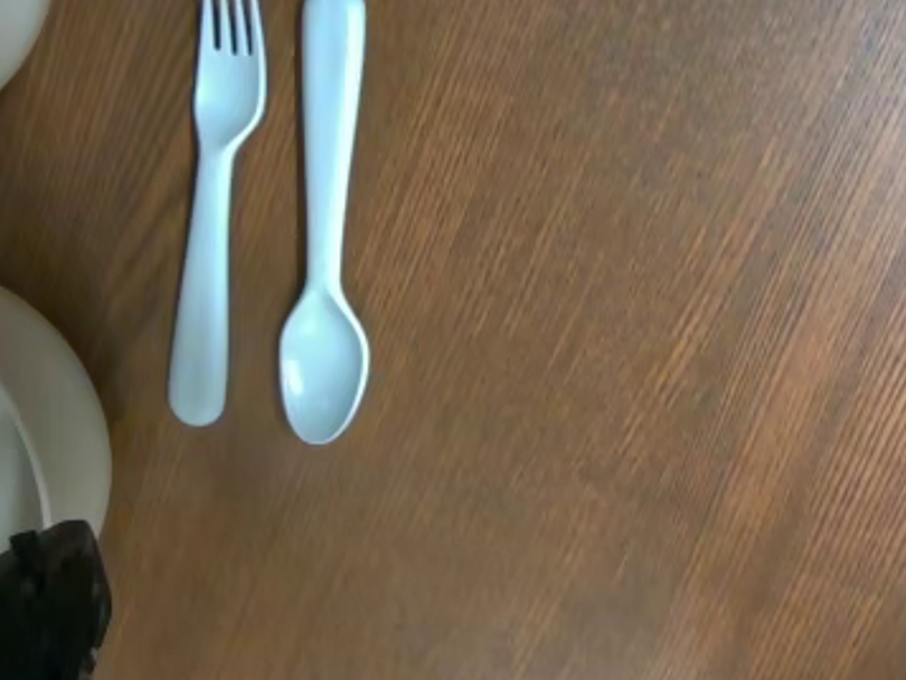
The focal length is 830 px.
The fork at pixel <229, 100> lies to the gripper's left.
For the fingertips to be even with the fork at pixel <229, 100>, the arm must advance 0.22 m.
